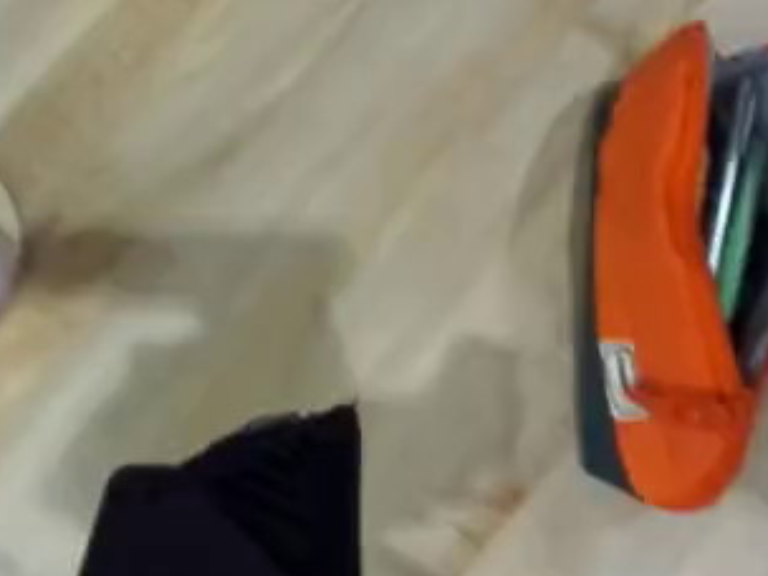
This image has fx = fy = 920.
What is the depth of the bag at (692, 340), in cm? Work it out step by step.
Actual size ≈ 22.4 cm
Edges: (666, 509), (738, 55)
Apparent size = sqrt((738 - 666)^2 + (509 - 55)^2) = 460 px
Distance = focal length * actual size / apparent size = 920 * 22.4 / 460 = 44.8 cm
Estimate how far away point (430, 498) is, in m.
0.467
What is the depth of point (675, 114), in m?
0.396
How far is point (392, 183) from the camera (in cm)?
46.6
